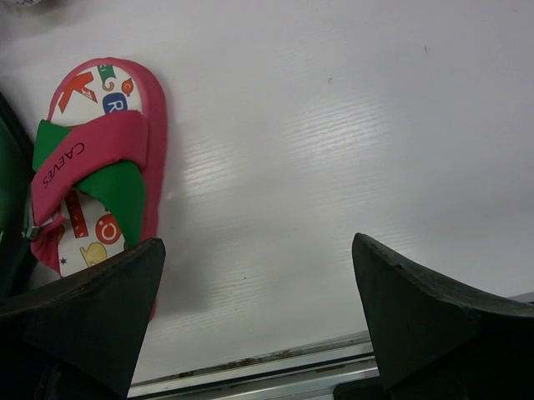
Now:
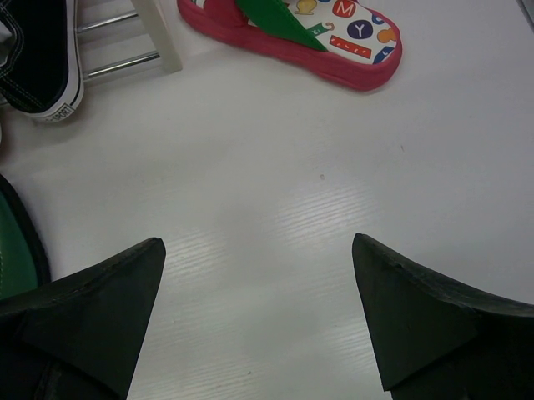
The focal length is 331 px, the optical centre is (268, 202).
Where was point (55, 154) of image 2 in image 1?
[36, 48]
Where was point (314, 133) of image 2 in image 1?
[325, 29]
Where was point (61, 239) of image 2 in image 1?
hidden
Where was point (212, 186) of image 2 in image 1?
[209, 88]
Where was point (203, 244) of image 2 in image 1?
[199, 152]
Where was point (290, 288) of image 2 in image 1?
[289, 200]
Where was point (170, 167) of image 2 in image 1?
[163, 66]
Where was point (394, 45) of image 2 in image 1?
out of view
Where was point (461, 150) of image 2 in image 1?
[495, 53]
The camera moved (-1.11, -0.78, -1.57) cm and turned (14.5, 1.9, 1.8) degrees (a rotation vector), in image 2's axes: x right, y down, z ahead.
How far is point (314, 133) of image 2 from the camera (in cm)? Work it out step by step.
Match in image 1: (325, 29)
Lens distortion: small
Corrected for the turn = (325, 29) rotated by (-14.5, -1.9, -1.8) degrees = (305, 124)
Disparity in x = 305 − 314 = -9 px, too small to triangulate
Depth by eye ≈ 35.3 cm
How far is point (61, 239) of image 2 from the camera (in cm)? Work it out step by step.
Match in image 1: hidden, so can't triangulate
Depth by eye ≈ 33.3 cm
